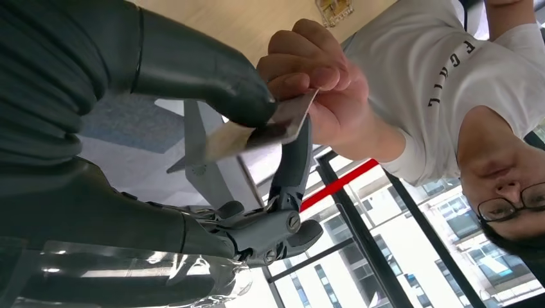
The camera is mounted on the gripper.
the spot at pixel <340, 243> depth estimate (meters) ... 3.71
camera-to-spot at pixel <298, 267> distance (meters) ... 3.90
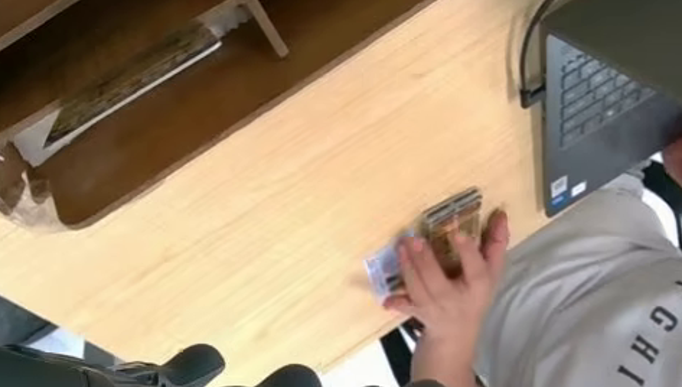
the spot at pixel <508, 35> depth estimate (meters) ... 0.47
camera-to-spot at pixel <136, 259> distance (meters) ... 0.42
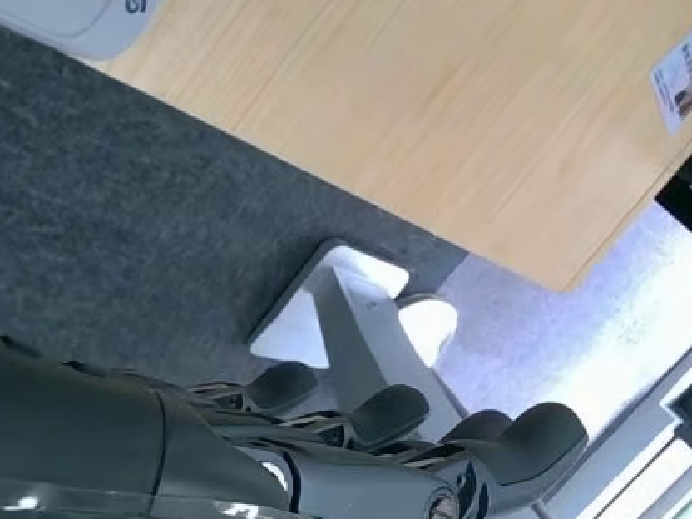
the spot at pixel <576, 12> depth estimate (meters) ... 0.44
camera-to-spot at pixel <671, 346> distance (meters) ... 3.09
